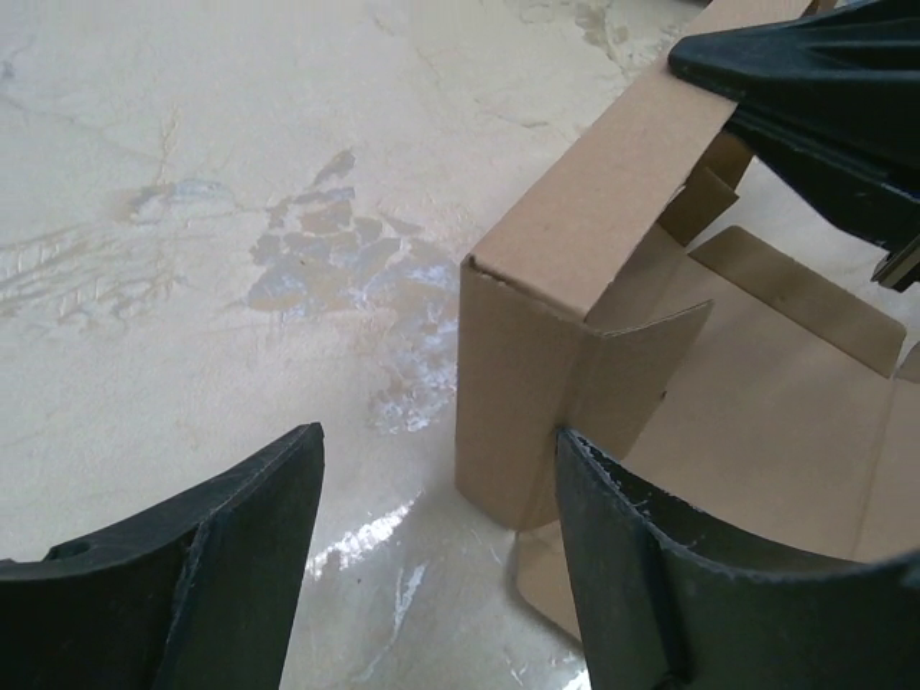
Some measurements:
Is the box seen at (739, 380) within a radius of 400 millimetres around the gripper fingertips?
Yes.
